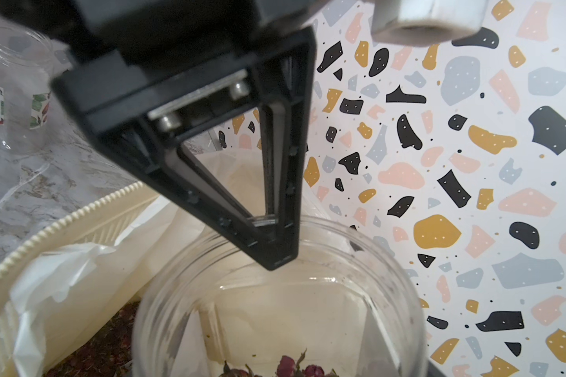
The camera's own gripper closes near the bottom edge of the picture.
**Estimate how far the jar located at (16, 63) sits to the left or right of the gripper tips. In cm, please.**
Left: 32.2 cm.

**vertical gripper-frame offset to the jar located at (16, 63) in cm?**
Up: 9.8 cm.

**how far forward along the gripper's pointing direction is the jar located at (16, 63) relative to the finger tips
In cm, please.**
About 29.0 cm.

